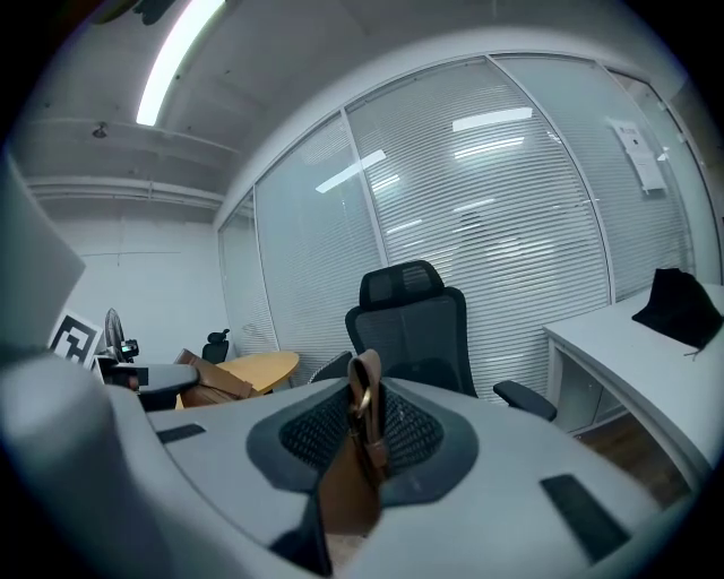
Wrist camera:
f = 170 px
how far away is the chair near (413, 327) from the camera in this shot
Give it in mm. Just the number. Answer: 700
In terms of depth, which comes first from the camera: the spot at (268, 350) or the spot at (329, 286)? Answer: spot at (329, 286)
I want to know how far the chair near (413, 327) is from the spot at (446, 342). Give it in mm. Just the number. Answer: 151
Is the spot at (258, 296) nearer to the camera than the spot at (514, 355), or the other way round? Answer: spot at (514, 355)
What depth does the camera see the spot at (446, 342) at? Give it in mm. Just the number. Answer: 654
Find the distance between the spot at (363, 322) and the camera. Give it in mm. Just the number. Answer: 751
